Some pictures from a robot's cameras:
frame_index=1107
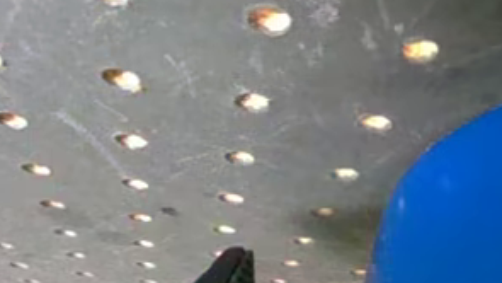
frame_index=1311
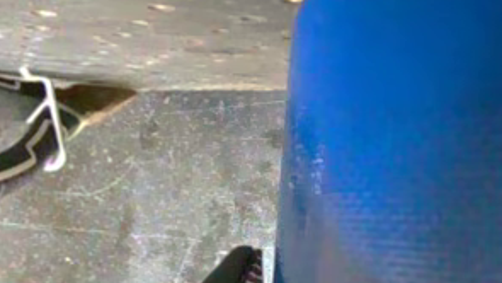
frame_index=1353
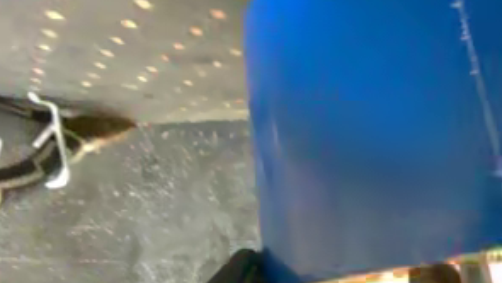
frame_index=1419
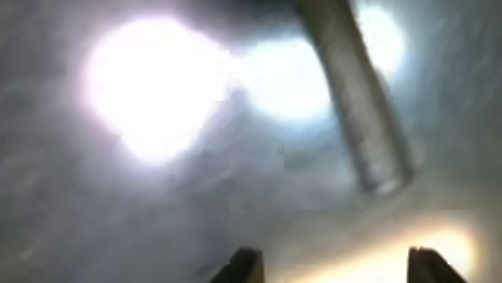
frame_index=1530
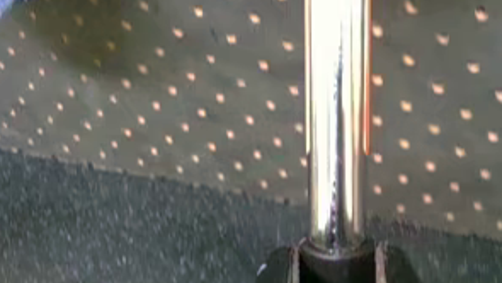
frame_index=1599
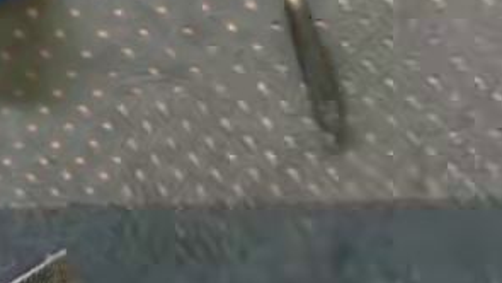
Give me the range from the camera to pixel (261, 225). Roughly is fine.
38 centimetres
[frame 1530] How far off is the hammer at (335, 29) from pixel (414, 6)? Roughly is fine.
13 centimetres
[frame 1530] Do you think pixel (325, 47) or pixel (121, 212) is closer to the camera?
Pixel (325, 47)
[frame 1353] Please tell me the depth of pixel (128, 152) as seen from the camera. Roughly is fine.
39 centimetres
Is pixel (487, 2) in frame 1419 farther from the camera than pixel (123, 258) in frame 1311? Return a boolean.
False
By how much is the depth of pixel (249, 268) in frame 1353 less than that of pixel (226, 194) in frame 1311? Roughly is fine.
24 centimetres
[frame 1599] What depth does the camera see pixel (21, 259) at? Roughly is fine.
39 centimetres
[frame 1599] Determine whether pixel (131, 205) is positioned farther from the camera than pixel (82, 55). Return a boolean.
True
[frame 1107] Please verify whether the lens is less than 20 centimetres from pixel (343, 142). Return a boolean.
True
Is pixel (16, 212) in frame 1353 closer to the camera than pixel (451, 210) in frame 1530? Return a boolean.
False
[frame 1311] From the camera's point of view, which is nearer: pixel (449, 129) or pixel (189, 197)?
Pixel (449, 129)
